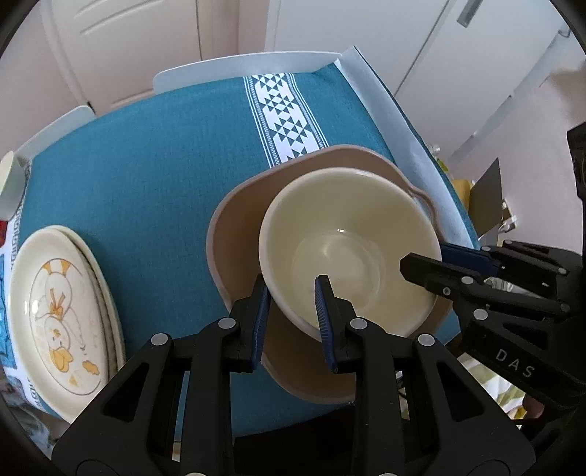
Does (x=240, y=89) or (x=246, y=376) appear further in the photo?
(x=240, y=89)

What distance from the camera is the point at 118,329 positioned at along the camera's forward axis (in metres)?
0.12

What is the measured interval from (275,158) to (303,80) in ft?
0.48

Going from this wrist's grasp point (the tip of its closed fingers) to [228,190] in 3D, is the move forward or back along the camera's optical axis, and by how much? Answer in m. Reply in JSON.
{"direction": "forward", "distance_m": 0.059}

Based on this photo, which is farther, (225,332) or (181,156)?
(181,156)

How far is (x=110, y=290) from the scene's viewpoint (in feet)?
0.47

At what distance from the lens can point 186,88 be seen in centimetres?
22.8

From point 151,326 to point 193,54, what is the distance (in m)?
1.27

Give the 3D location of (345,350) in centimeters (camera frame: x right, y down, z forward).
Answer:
(1.9, 4.1, 6.8)

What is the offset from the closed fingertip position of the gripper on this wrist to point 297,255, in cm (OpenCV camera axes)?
(0.4, -1.9, 1.9)

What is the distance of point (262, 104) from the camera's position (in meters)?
0.23

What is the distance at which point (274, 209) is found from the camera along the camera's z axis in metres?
0.12

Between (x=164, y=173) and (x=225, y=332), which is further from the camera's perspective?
(x=164, y=173)

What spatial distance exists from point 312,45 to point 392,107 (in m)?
0.26

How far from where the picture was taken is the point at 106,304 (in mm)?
130

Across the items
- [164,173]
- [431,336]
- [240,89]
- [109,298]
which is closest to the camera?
[431,336]

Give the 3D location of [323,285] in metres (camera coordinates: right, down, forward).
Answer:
(0.015, 0.025, 0.104)

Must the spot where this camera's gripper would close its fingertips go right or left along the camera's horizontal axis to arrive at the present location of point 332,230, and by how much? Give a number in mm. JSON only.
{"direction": "right", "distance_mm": 29}

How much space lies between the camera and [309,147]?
0.708 feet

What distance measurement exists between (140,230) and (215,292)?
90mm

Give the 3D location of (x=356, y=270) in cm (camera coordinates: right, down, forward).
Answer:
(4.6, 2.7, 15.1)

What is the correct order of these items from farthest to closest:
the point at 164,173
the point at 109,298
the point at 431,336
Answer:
the point at 164,173 → the point at 109,298 → the point at 431,336

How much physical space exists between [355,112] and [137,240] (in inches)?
10.77

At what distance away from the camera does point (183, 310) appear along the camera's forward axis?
0.497 ft

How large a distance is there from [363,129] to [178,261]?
0.24 m

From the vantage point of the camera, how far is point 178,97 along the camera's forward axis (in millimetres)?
222

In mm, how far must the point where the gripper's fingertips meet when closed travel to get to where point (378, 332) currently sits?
68
